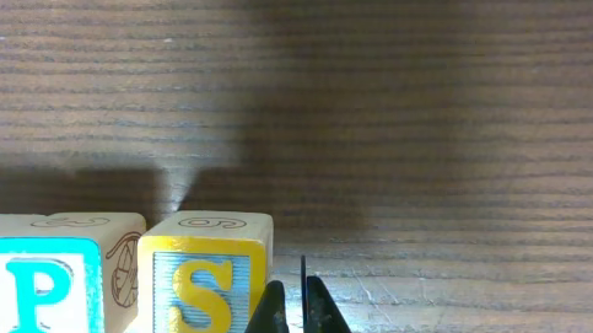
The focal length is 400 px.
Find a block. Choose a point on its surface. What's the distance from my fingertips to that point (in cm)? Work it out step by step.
Where the fingertips would meet: pixel (285, 316), depth ≈ 9.5 cm
Block: pixel (206, 251), depth ≈ 8.9 cm
Ahead = object depth - fingertip depth = 8.9 - 9.5 = -0.6 cm
Right of the fingertips ≈ -1.8 cm
Down from the fingertips ≈ -1.7 cm
Total distance = sqrt(ahead^2 + right^2 + down^2) = sqrt((-0.6)^2 + (-1.8)^2 + (-1.7)^2) = 2.5 cm
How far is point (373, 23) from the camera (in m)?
0.114
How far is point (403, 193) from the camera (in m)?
0.119
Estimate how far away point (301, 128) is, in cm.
11.8
